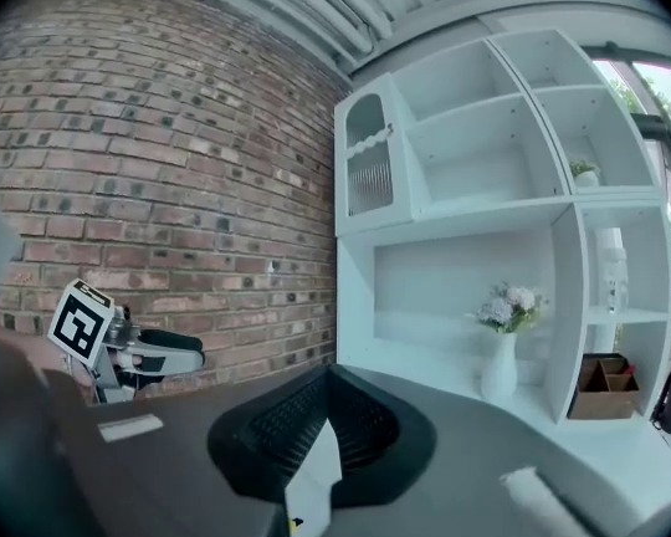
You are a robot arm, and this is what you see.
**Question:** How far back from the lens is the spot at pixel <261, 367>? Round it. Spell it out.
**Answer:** fifty-seven centimetres

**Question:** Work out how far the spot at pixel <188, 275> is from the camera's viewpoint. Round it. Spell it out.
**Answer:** forty-three centimetres

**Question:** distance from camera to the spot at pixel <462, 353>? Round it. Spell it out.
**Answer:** fifty-seven centimetres

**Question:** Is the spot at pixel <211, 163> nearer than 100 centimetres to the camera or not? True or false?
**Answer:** true

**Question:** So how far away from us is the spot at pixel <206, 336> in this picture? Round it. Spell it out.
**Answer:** forty-six centimetres

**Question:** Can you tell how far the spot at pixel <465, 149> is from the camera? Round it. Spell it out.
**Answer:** fifty-five centimetres

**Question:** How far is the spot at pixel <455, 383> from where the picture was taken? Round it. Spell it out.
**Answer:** fifty centimetres

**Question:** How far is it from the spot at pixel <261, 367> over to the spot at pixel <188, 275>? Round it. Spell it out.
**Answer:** thirty-eight centimetres

